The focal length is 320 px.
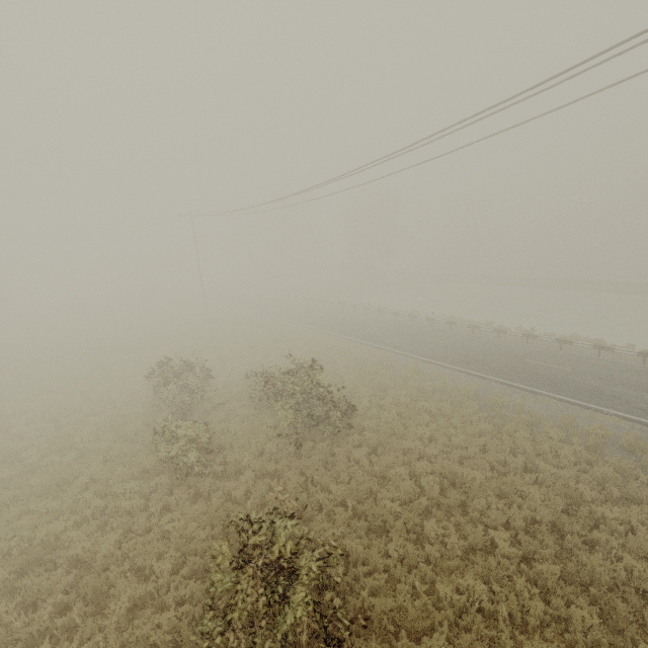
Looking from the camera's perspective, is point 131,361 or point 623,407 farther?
point 131,361

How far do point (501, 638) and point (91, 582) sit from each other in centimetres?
908

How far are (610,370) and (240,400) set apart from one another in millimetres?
20201

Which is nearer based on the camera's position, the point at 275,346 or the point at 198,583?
the point at 198,583

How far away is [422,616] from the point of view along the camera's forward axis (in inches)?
279

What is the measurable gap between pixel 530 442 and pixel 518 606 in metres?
6.61

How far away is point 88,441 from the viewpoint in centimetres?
1441

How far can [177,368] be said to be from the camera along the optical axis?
1470cm

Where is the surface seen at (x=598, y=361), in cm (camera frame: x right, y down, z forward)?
(1613, 223, 1902)

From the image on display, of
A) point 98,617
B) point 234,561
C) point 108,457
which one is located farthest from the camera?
point 108,457

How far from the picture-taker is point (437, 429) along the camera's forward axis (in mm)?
13531

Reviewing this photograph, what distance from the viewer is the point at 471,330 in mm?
27578

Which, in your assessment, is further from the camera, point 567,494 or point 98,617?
point 567,494

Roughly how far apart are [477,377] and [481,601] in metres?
12.6

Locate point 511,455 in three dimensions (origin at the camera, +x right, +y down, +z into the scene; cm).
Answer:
(674, 471, 1163)

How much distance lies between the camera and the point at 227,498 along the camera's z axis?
1067 centimetres

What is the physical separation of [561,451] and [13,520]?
18254 mm

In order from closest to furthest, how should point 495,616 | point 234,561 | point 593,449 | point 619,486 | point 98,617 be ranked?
point 234,561 → point 495,616 → point 98,617 → point 619,486 → point 593,449

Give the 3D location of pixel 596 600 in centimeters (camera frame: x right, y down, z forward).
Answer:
(604, 613, 718)

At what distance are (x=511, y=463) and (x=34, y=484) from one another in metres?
16.6
